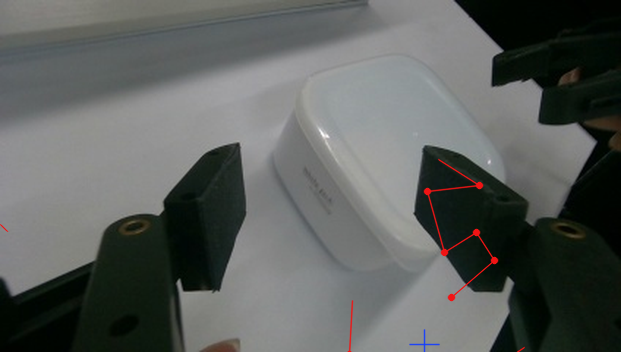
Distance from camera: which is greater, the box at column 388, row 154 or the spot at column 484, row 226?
the box at column 388, row 154

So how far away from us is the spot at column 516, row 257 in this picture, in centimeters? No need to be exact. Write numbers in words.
eight centimetres

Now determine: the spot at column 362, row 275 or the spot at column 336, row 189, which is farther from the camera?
the spot at column 362, row 275

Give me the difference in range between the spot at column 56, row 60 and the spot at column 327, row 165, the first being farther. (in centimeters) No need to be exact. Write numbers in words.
three centimetres

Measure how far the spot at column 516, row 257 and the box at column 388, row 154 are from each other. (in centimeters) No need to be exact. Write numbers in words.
ten centimetres

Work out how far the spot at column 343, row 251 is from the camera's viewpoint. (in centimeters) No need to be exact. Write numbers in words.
eighteen centimetres

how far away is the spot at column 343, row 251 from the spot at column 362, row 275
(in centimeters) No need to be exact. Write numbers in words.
three centimetres

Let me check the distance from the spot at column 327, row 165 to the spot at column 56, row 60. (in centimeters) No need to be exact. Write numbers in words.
seventeen centimetres

